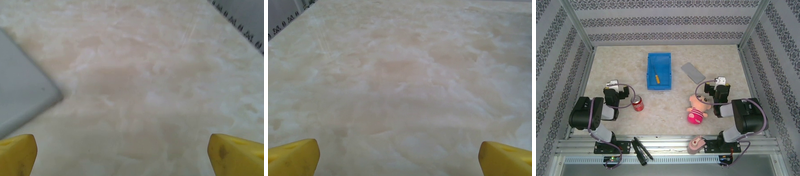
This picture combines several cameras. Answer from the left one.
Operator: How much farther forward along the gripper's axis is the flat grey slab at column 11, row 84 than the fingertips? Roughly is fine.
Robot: 8 cm.
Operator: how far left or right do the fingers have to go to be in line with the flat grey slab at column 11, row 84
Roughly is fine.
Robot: Left 11 cm.
